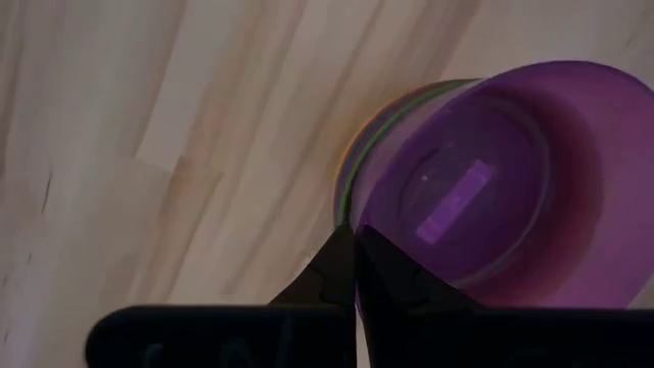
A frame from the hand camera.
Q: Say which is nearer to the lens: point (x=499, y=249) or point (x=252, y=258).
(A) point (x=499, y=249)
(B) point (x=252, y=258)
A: (A)
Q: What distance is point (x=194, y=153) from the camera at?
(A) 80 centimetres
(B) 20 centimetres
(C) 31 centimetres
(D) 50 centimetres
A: (B)
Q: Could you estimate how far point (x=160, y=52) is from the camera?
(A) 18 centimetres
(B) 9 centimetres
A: (A)
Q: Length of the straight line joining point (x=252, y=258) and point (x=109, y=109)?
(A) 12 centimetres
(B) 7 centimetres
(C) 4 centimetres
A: (A)
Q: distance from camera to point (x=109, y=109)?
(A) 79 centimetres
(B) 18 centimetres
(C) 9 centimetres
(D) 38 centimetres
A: (B)
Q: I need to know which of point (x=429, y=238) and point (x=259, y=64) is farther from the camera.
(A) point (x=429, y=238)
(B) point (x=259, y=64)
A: (B)
